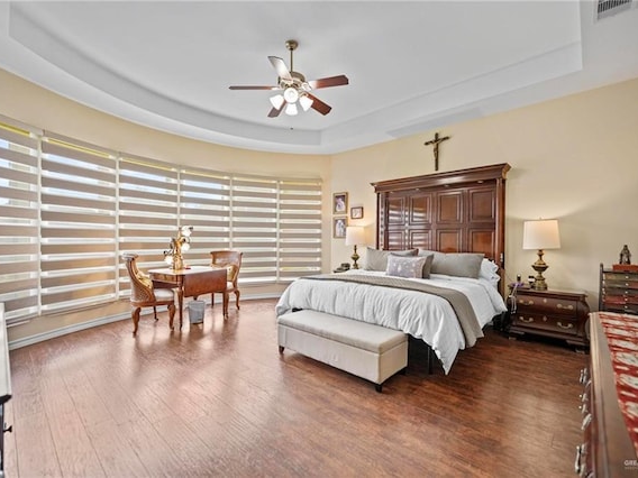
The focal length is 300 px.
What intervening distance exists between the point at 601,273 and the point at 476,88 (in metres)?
2.57

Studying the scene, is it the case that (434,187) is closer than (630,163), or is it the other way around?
(630,163)

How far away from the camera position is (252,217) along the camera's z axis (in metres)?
6.06

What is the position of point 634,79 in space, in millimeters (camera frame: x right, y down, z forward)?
(3431, -1742, 3175)

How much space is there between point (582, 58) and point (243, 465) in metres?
4.46

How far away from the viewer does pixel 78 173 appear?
13.2 ft

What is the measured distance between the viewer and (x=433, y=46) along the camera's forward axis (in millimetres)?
3127

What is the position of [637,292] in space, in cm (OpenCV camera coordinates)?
(309, 52, 283)

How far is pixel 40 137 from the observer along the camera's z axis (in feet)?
11.9

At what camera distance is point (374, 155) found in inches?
222

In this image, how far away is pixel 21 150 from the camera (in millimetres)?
3433

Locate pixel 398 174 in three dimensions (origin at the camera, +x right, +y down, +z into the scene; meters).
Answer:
(1.40, -1.13, 5.25)

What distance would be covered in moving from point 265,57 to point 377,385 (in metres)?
3.53

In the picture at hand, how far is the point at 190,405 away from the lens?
2256 millimetres

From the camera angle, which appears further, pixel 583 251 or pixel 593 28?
pixel 583 251

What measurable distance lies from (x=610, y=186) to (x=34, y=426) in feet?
18.4

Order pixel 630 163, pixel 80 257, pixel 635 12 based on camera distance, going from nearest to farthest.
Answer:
pixel 635 12
pixel 630 163
pixel 80 257

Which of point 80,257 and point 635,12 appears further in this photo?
point 80,257

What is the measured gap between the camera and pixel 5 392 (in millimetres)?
830

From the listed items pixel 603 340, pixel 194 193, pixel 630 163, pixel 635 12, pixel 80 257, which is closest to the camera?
pixel 603 340

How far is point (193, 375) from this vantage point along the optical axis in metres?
2.75

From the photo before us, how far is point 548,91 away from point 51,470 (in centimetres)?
544

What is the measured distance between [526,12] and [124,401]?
4616 mm
